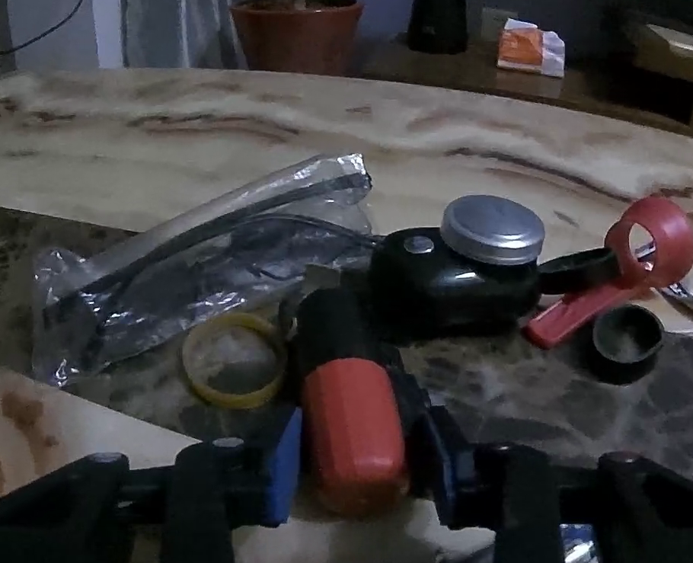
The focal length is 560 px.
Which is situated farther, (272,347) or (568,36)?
(568,36)

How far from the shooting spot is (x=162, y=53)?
3.554 feet

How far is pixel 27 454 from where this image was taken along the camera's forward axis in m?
0.159

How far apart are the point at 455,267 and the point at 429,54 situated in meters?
0.978

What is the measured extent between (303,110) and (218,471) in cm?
35.9

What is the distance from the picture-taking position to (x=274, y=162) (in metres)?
0.334

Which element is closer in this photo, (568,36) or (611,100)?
(611,100)

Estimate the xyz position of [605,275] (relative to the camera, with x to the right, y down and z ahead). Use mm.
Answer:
(103, -3, 211)

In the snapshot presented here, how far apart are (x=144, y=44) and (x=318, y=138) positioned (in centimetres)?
93.0

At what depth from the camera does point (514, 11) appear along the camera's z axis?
3.886 feet

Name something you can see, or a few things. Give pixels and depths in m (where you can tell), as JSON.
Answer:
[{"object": "clear plastic bag", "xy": [205, 260]}, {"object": "black cap", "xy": [629, 342], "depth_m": 0.199}, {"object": "silver round lid", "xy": [490, 234], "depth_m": 0.197}, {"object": "yellow rubber ring", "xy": [233, 361]}]

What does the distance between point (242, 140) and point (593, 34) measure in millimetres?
1128

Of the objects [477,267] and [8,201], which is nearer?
[477,267]

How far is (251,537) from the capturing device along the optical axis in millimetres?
143

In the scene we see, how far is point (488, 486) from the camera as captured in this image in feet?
0.314

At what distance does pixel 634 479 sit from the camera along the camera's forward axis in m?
0.076

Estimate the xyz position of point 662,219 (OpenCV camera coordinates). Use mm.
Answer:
(133, -27, 213)

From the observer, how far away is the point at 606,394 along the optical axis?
7.30 inches
